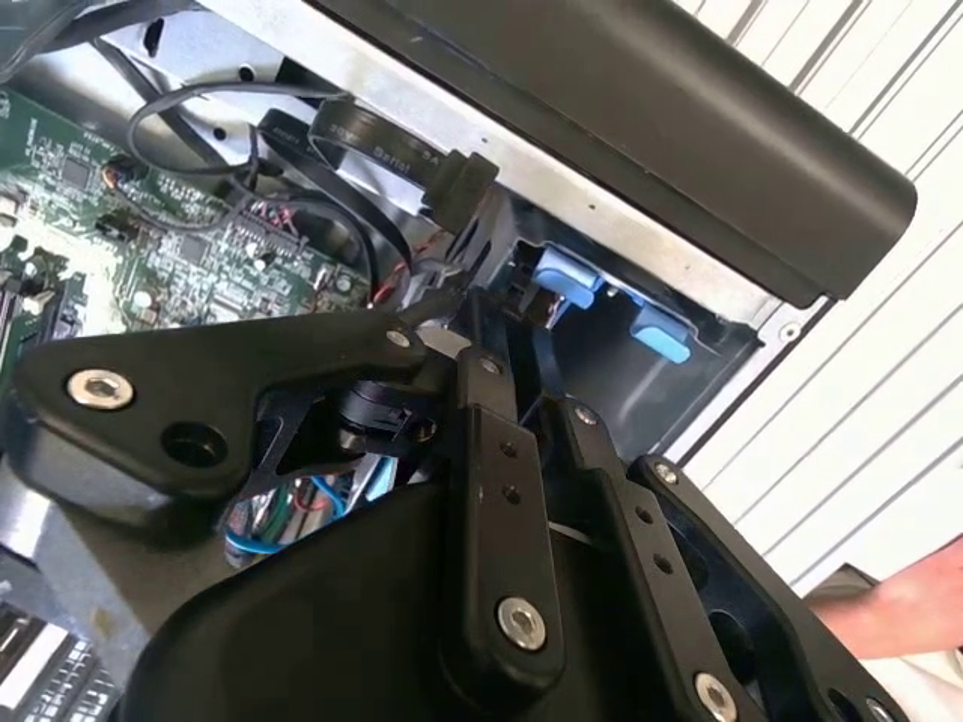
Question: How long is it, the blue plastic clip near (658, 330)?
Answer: 1.7 cm.

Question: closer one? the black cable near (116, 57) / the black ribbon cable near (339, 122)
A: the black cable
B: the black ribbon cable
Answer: B

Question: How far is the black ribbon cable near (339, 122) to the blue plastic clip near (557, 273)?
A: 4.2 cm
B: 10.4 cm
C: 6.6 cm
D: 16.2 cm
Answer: C

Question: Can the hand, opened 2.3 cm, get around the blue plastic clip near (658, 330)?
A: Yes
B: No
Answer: A

